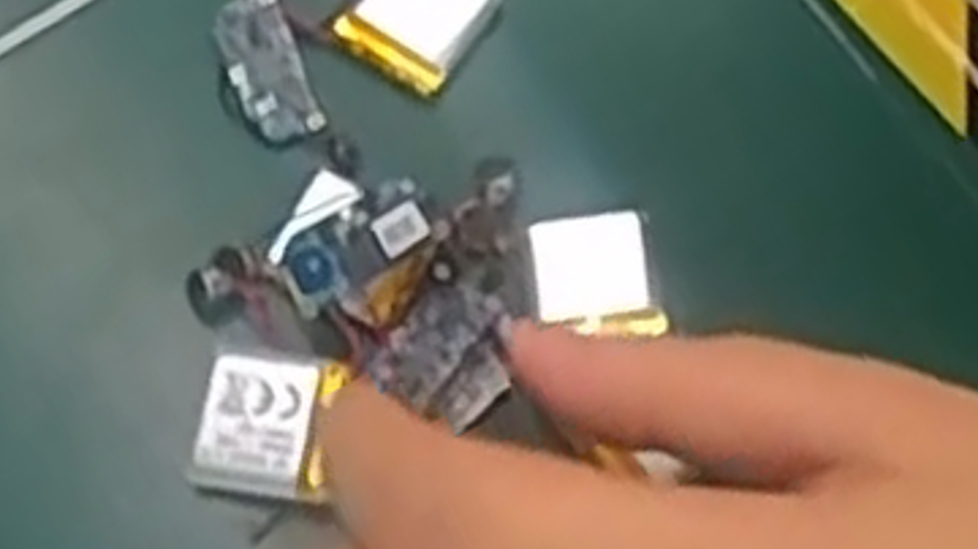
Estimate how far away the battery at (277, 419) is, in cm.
28.4
